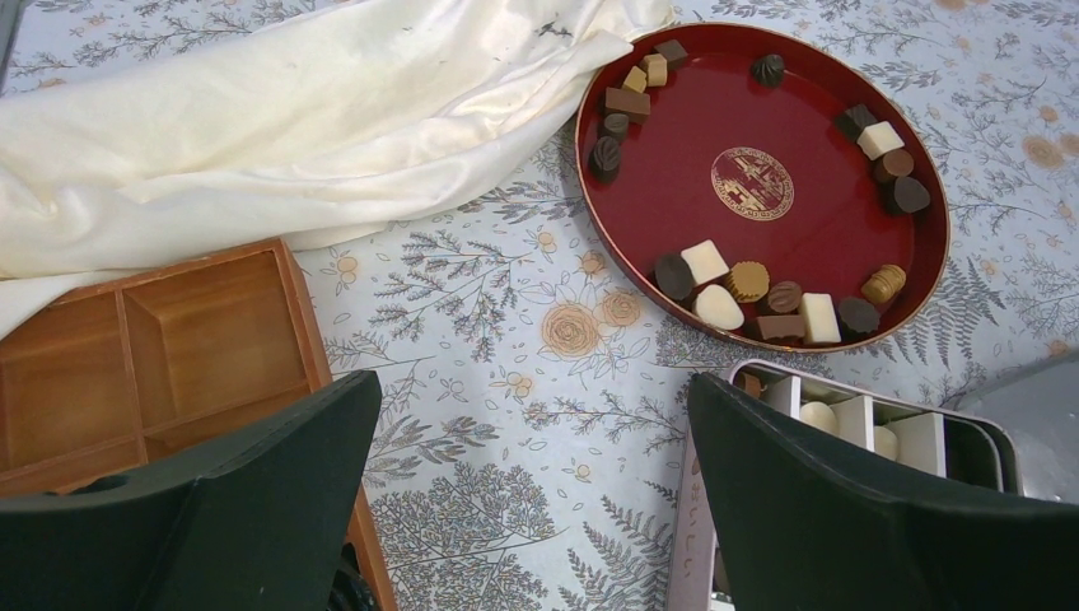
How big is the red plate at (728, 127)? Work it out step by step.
Real span ≈ 29.8 cm
Opposite edges: (583, 102), (938, 279)
Apparent span = √((938 − 583)² + (279 − 102)²) = 397 px
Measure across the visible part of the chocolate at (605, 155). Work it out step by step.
Real span ≈ 3.5 cm
Opposite edges: (605, 136), (605, 182)
Apparent span = 182 − 136 = 46 px
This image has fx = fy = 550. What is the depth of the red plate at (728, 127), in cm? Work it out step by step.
Distance from the camera = focal length × real span / apparent span = 550 × 29.8 / 397 = 41.3 cm
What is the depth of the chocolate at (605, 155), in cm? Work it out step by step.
Distance from the camera = focal length × real span / apparent span = 550 × 3.5 / 46 = 41.8 cm
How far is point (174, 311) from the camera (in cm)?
33.2
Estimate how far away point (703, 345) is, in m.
0.381
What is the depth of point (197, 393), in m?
0.321
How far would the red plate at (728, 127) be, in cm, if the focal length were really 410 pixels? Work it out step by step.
Distance from the camera = focal length × real span / apparent span = 410 × 29.8 / 397 = 30.8 cm
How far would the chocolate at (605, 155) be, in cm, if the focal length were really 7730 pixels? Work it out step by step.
Distance from the camera = focal length × real span / apparent span = 7730 × 3.5 / 46 = 588.2 cm
